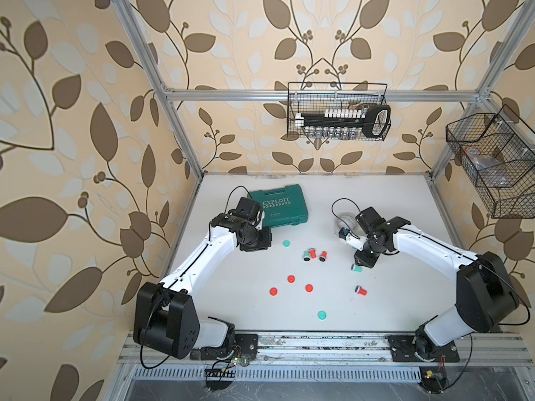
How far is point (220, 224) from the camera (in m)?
0.59
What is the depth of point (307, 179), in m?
1.24
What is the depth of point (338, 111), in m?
0.82
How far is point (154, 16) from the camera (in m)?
0.76
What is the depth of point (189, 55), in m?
0.85
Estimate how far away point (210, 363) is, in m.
0.73
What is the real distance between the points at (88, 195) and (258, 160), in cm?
68.6
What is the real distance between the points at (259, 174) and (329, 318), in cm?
74.4
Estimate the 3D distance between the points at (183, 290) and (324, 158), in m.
0.90
